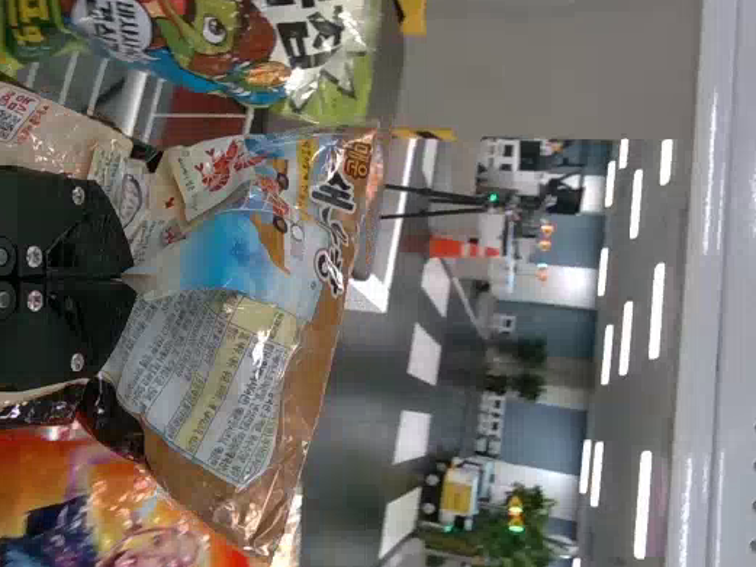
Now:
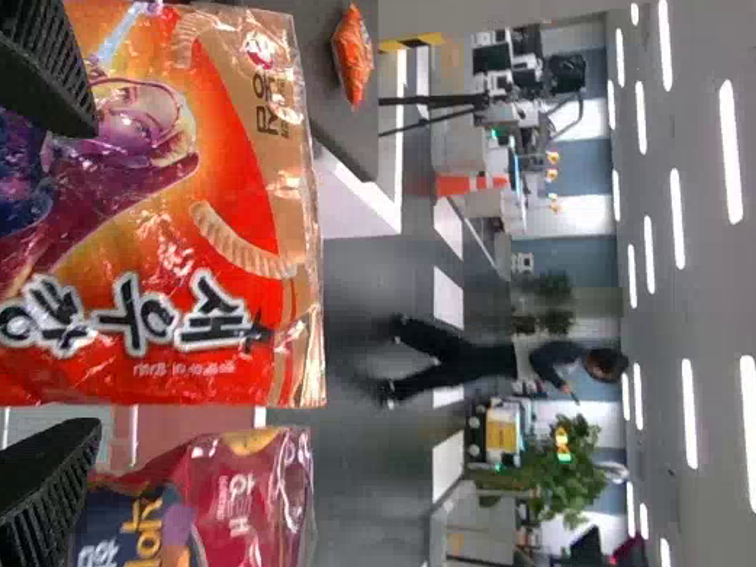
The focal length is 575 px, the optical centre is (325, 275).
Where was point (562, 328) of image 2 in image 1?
[532, 393]
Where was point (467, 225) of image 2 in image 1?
[455, 283]
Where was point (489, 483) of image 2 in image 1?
[438, 544]
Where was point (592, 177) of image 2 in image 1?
[582, 251]
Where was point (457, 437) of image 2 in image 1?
[414, 494]
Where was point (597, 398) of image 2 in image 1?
[557, 468]
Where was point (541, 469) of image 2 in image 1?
[492, 536]
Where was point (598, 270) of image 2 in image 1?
[575, 341]
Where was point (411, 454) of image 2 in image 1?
[365, 508]
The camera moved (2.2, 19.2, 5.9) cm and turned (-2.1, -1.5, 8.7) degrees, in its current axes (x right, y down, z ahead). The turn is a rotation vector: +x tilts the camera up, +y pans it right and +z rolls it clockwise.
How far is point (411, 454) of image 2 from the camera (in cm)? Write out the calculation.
Same point in image 1: (365, 508)
Lens distortion: small
Corrected for the turn = (365, 508) rotated by (2.1, 1.5, -8.7) degrees = (412, 475)
Disparity in y = 475 - 454 = 21 px
Pixels from centre = 475 - 275 = 200 px
Depth = (focal length * move down - pixels from centre * move ahead) / disparity = (575 * 19.2 - 200 * 5.9) / 21 = (11040 - 1180) / 21 = 9860 / 21 = 469.5 cm
